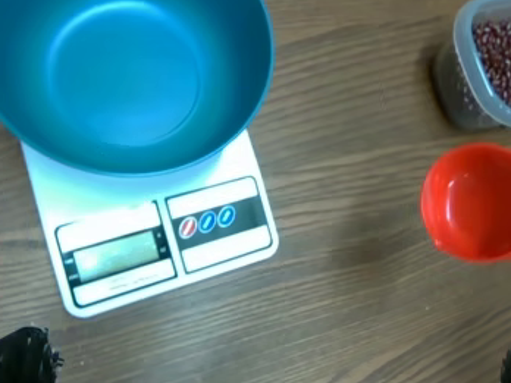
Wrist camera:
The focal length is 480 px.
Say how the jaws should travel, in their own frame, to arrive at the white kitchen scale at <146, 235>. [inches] 3.8 inches to the left, then 4.0 inches down, then 8.2 inches forward
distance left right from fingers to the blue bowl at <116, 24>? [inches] 4.7 inches to the left
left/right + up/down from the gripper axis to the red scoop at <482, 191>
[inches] 4.4 inches to the right, then 2.0 inches down
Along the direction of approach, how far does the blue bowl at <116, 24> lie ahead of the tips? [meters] 0.276 meters
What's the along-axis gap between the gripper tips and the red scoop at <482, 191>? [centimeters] 17.3 centimeters
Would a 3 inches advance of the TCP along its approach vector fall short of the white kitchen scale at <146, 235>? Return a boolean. true
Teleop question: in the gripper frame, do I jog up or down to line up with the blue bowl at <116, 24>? up
